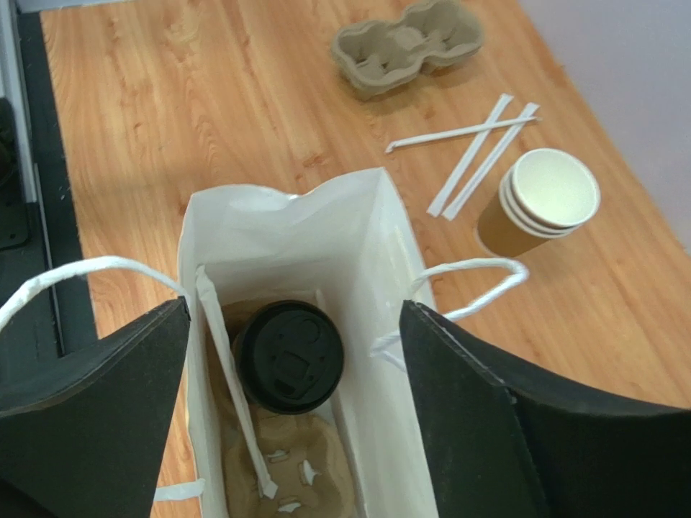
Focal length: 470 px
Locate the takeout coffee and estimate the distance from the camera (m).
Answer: 288,356, 0.355 meters
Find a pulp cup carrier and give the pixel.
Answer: 296,475
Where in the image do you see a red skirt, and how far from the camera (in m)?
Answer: Not found
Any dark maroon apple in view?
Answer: No
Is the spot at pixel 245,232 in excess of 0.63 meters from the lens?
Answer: No
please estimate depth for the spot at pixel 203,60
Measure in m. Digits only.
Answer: 0.603
